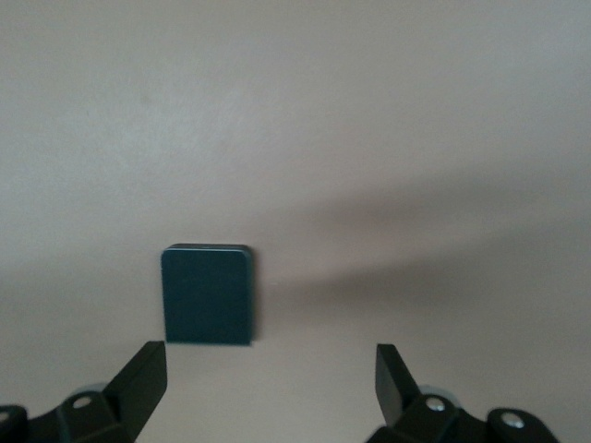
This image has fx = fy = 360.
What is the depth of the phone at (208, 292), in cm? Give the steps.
True size ≈ 8.2 cm
Edges: (208, 245), (208, 344)
Apparent size = 344 − 245 = 99 px
Depth = focal length × true size / apparent size = 360 × 8.2 / 99 = 29.8 cm
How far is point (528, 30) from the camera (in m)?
0.26
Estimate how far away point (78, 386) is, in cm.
31.2
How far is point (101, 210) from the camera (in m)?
0.29
